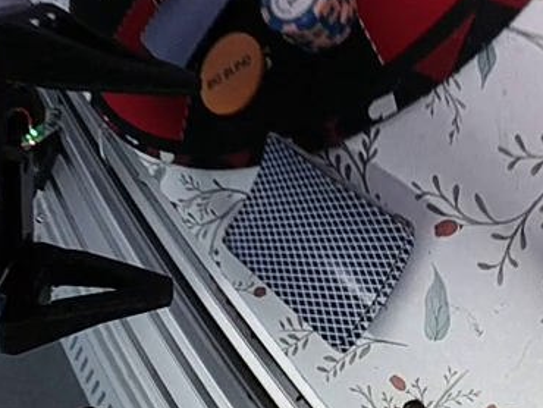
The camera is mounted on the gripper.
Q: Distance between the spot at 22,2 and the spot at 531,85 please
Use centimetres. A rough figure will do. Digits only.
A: 64
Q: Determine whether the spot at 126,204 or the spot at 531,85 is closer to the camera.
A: spot at 531,85
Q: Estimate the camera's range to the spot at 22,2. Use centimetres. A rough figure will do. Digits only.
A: 59
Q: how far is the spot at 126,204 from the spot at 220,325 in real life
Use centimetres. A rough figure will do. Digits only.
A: 11
